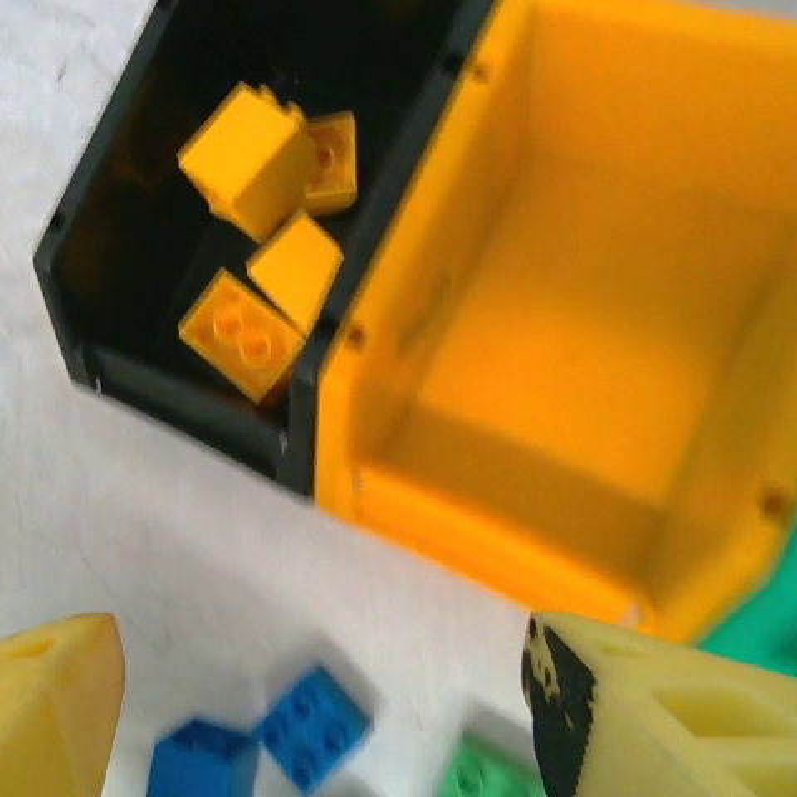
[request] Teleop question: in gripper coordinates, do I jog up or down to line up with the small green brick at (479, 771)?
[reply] down
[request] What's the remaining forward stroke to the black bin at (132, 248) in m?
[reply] 0.197 m
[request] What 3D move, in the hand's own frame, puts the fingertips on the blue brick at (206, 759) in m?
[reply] left 0.040 m, down 0.149 m, forward 0.086 m
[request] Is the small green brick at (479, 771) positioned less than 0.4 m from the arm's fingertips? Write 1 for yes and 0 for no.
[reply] 1
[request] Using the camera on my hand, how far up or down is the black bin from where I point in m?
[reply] up 0.011 m
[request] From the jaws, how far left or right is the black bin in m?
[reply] left 0.075 m
